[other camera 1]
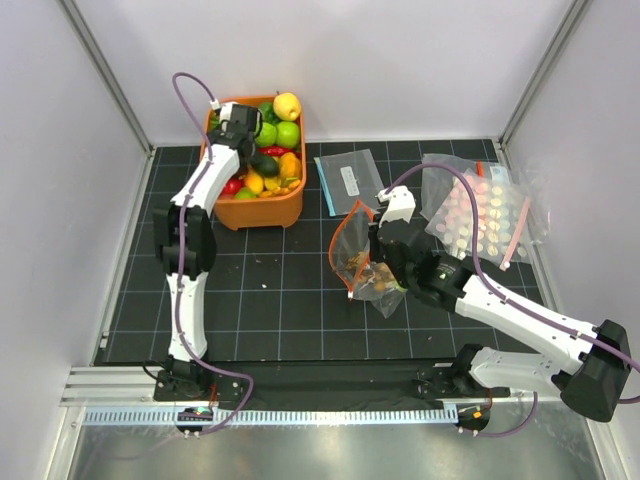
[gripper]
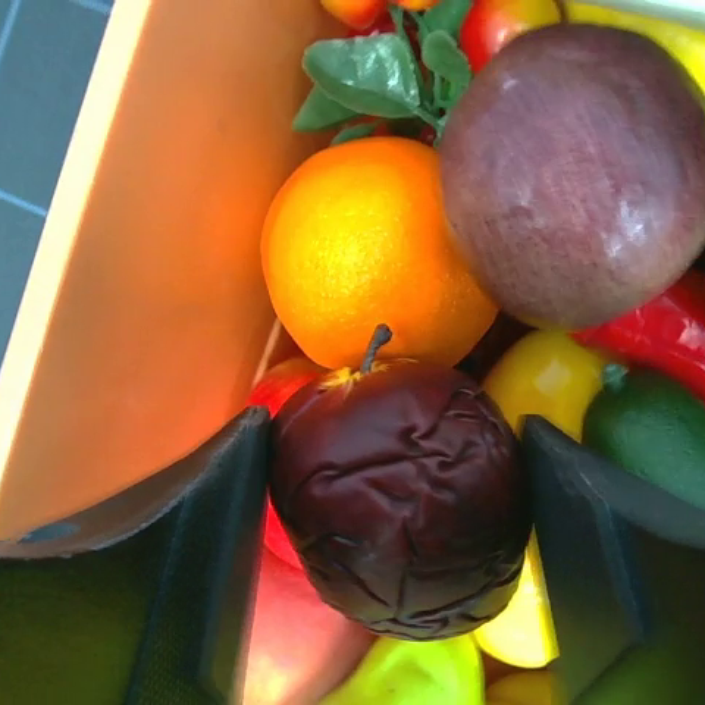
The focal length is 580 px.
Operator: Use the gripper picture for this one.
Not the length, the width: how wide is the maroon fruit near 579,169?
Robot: My estimate is 0.05 m.
